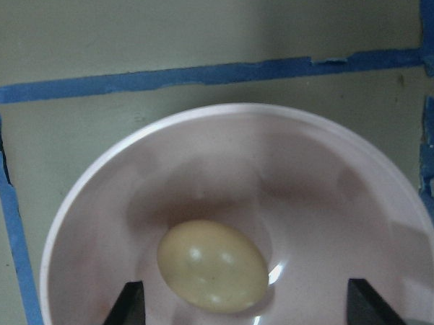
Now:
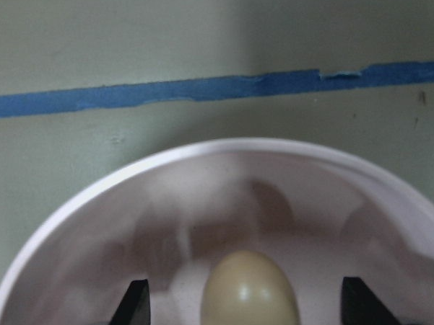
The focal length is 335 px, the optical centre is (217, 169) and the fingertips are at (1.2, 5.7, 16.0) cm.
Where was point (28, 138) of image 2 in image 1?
[65, 117]
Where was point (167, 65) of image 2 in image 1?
[182, 54]
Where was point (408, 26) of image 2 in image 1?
[388, 19]
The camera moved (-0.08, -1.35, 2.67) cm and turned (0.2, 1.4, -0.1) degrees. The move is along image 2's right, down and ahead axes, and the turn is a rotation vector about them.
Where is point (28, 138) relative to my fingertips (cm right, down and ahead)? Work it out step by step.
In image 1: (65, 117)
Lens distortion: small
Without the rotation = (65, 117) rotated by (-0.2, -1.4, 0.1) degrees = (55, 117)
Parallax in x = 55 - 28 = 27 px
Pixels from centre = 55 - 217 = -162 px
Depth = (focal length × move right - pixels from centre × move ahead) / parallax = (335 × (-0.08) - (-162) × 2.67) / 27 = (-26.8 - (-432.54)) / 27 = 405.74 / 27 = 15.0 cm
Right of the camera = (x - centre x) × depth / focal length = (28 - 217) × 15.0 / 335 = -8.5 cm
Down from the camera = (y - centre y) × depth / focal length = (138 - 169) × 15.0 / 335 = -1.4 cm
Offset = (right, down, depth) - fingertips = (-8.5, -1.4, 15.0) - (1.2, 5.7, 16.0) = (-9.7, -7.1, -1.0) cm
Between the fingers? no
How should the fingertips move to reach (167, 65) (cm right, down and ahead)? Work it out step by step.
In image 1: (182, 54)
Lens distortion: small
Without the rotation = (182, 54) rotated by (-0.2, -1.4, 0.1) degrees = (174, 55)
Parallax in y = 55 - 65 = -10 px
Pixels from centre = 55 - 169 = -114 px
Depth = (focal length × move down - pixels from centre × move ahead) / parallax = (335 × (-1.35) - (-114) × 2.67) / (-10) = (-452.25 - (-304.38)) / (-10) = -147.87 / (-10) = 14.8 cm
Right of the camera = (x - centre x) × depth / focal length = (167 - 217) × 14.8 / 335 = -2.2 cm
Down from the camera = (y - centre y) × depth / focal length = (65 - 169) × 14.8 / 335 = -4.6 cm
Offset = (right, down, depth) - fingertips = (-2.2, -4.6, 14.8) - (1.2, 5.7, 16.0) = (-3.4, -10.3, -1.2) cm
Between the fingers? no
